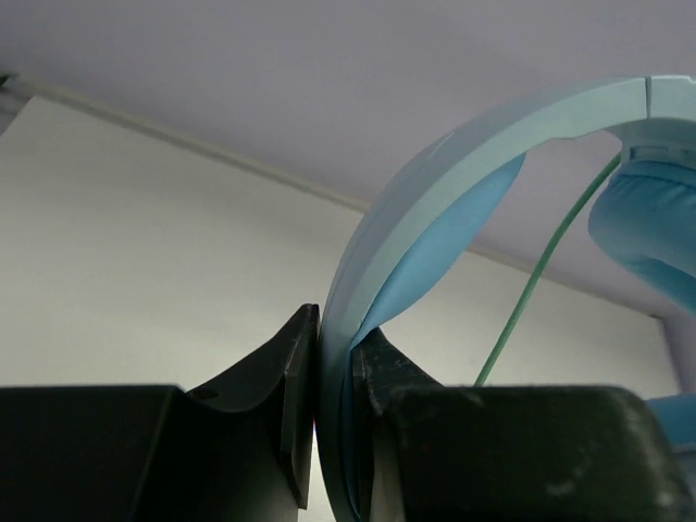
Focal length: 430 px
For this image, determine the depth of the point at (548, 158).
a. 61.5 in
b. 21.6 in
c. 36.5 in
b
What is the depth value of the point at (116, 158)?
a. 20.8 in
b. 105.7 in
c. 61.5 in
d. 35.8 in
a
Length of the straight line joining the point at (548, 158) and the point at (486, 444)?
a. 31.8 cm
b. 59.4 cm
b
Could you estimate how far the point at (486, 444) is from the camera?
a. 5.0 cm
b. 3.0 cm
b
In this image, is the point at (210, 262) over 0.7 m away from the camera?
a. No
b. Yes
a
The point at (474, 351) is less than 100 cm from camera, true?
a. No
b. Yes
b
